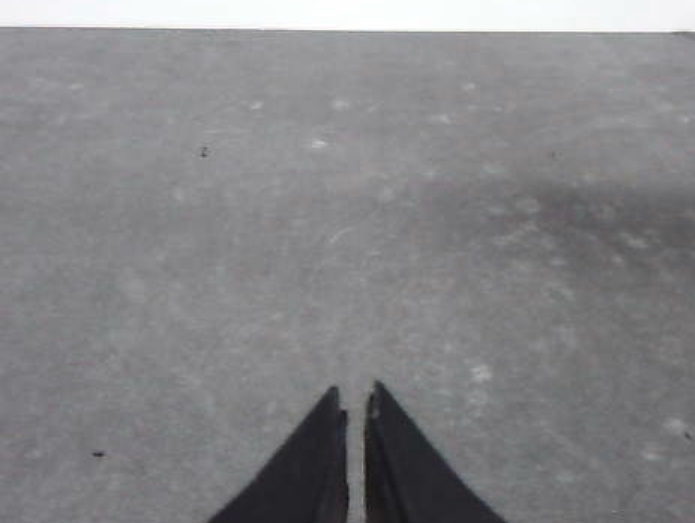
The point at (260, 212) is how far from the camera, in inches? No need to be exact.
I'd say 16 inches.
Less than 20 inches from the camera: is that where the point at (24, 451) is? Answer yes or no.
yes
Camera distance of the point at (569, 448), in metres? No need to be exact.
The point at (569, 448) sits about 0.26 metres away.
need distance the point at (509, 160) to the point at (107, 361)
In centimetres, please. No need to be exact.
It's about 29 centimetres.
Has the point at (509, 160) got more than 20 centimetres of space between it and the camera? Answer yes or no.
yes
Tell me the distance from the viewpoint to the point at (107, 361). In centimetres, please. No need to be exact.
The depth is 30 centimetres.
